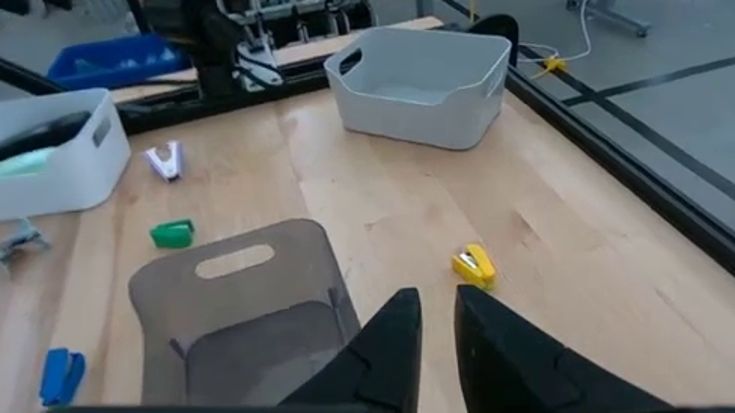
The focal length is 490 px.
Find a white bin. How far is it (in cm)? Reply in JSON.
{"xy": [420, 89], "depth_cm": 66.6}
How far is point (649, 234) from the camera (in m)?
0.42
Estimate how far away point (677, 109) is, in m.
2.19
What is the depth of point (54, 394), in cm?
34.5
